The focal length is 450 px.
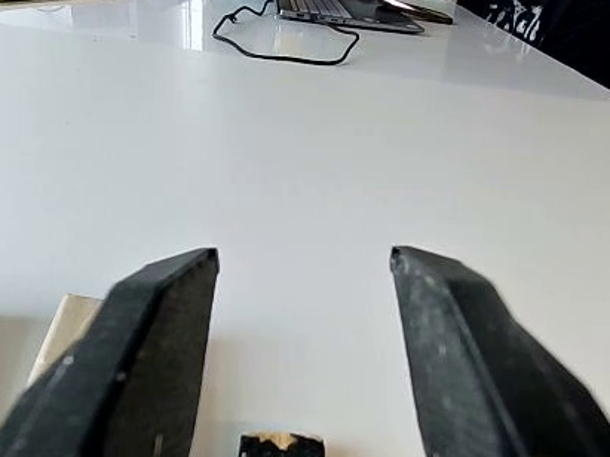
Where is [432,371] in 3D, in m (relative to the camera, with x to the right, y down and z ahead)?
(0.021, 0.024, 0.074)

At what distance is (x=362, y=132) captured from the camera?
333 mm

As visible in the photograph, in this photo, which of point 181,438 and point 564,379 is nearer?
point 564,379

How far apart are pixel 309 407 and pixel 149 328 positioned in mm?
88

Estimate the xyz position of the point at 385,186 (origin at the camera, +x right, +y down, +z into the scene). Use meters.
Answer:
(0.049, -0.026, 0.272)

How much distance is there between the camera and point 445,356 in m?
0.068

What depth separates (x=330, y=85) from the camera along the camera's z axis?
1.361 feet

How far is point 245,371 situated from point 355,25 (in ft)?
2.181

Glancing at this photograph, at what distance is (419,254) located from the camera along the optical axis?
0.294 ft

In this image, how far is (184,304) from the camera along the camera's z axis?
0.082m

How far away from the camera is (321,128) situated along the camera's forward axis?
330 mm

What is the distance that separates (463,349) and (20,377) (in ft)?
0.462

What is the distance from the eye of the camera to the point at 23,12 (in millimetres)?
481

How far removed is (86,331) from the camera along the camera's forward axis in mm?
66

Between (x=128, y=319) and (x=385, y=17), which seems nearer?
(x=128, y=319)

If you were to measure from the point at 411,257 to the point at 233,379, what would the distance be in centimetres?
8.4

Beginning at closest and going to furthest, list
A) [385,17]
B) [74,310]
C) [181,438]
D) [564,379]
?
[564,379] → [181,438] → [74,310] → [385,17]
